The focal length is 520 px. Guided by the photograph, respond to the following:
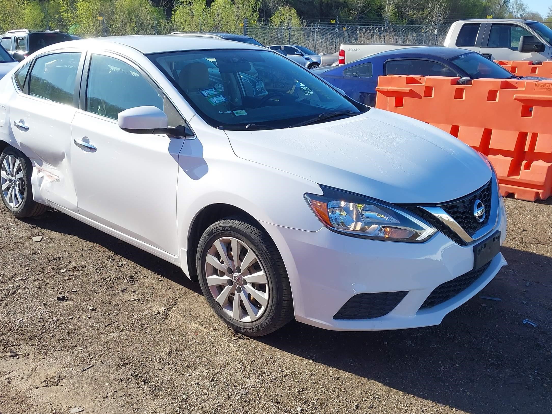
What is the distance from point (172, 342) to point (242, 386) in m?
0.62

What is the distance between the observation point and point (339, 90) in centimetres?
443

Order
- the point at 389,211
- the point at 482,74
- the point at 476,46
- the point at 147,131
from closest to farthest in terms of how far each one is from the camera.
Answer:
the point at 389,211 < the point at 147,131 < the point at 482,74 < the point at 476,46

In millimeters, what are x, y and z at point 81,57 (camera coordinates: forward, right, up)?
(4107, -1537, 1187)

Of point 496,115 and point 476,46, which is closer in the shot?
point 496,115

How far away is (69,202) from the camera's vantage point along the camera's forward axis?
13.9 ft

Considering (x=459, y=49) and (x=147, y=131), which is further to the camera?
(x=459, y=49)

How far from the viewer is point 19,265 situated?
4.24 m

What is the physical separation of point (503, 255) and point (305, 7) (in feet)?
222

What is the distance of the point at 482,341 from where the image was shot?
3.17 m

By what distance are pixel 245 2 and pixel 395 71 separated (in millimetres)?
33318

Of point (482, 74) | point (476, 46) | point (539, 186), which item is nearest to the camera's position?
point (539, 186)

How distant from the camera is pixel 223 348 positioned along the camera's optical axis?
3107mm

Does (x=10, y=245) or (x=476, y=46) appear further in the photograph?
(x=476, y=46)

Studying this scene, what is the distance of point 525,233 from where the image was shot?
16.2 ft

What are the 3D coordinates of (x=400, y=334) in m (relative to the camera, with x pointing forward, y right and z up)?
(3.26, 0.78, -0.80)

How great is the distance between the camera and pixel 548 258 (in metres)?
4.40

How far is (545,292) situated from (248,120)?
2.49m

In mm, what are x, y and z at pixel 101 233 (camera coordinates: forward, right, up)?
(4957, -1674, -253)

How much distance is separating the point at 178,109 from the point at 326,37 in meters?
31.1

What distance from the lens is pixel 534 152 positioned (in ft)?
19.1

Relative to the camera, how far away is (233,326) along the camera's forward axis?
3.20 metres

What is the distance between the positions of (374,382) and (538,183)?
3965 mm
